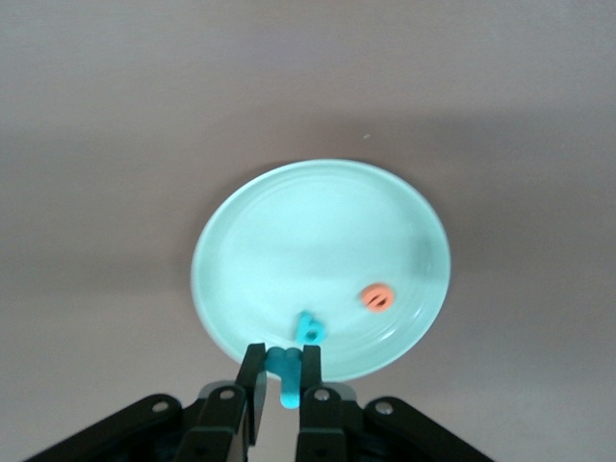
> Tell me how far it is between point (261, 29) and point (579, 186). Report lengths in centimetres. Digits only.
26.6
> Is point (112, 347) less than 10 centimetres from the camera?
no
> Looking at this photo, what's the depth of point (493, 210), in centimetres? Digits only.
29.6
